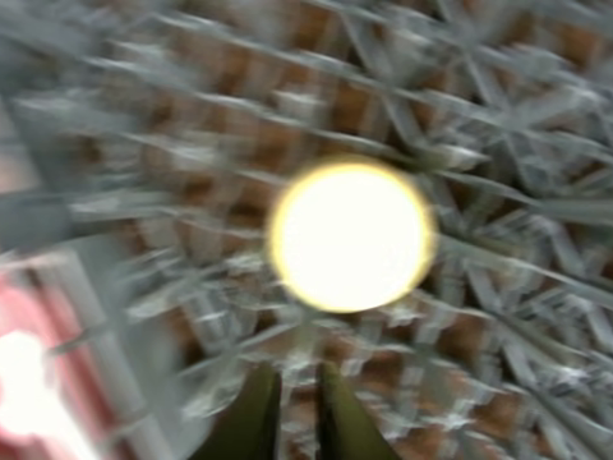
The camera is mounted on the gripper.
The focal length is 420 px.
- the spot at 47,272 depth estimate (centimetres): 21.2
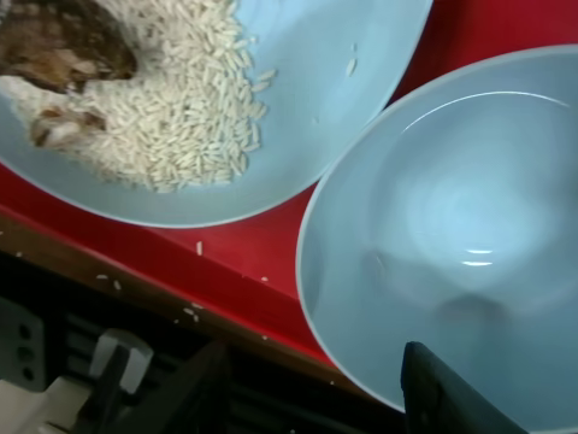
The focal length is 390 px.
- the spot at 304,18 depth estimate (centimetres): 11.8
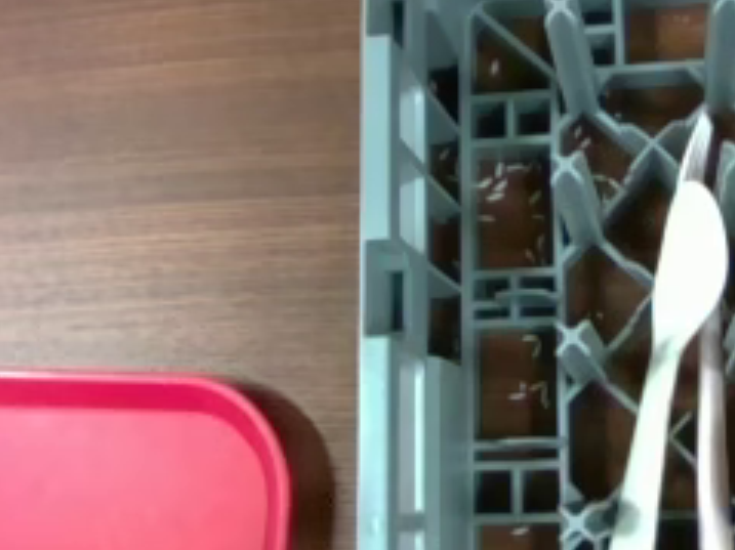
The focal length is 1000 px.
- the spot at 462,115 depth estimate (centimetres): 38.7
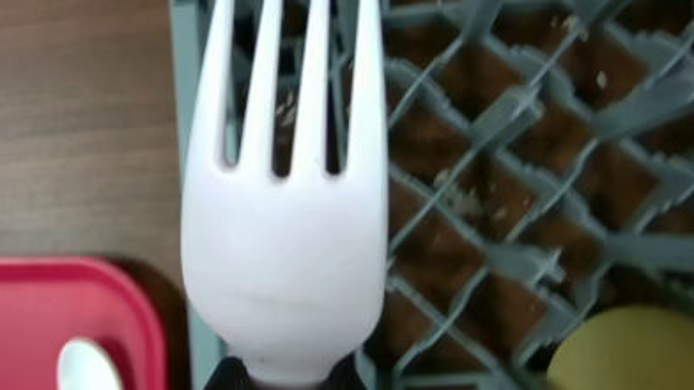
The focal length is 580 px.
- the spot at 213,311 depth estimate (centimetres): 8.4
